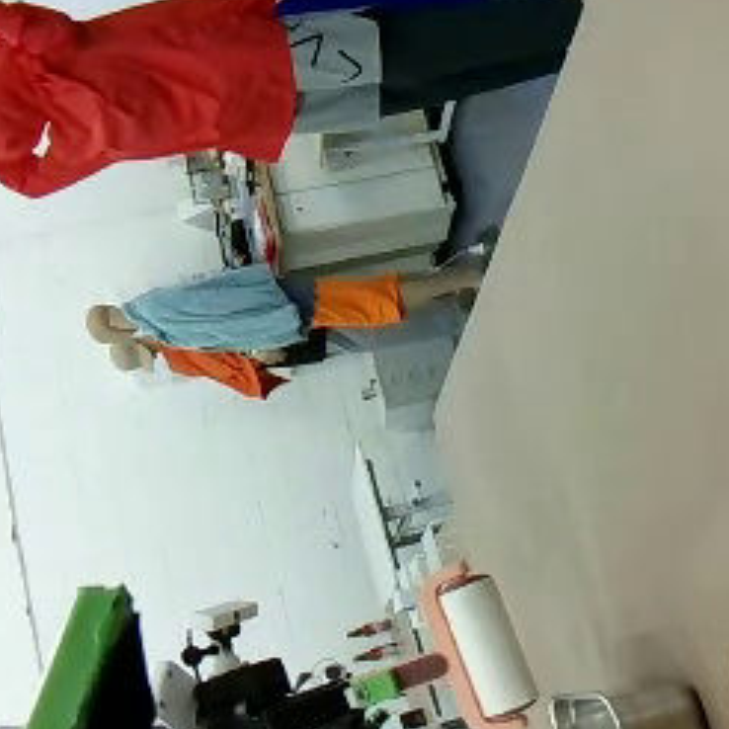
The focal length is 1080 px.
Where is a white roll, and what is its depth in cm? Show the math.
Pixel: (478, 620)
Endpoints: (464, 585), (513, 709)
Span in the image = √((513 - 464)² + (709 - 585)²) = 133 px
Real span ≈ 10.2 cm
Distance = focal length · real span / span in the image = 1080 · 10.2 / 133 = 82.8 cm
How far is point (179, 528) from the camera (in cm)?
471.4
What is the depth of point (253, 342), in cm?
430.0
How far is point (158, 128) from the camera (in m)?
2.340
